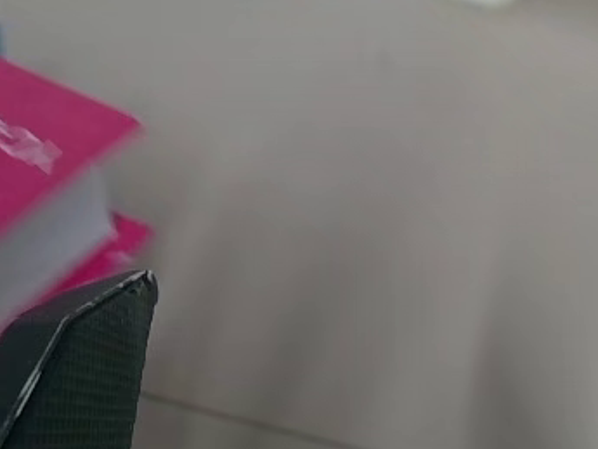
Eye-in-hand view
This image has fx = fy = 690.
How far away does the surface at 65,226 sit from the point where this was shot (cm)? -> 13.2
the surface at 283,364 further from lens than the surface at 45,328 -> Yes
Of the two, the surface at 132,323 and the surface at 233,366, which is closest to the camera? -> surface at 132,323
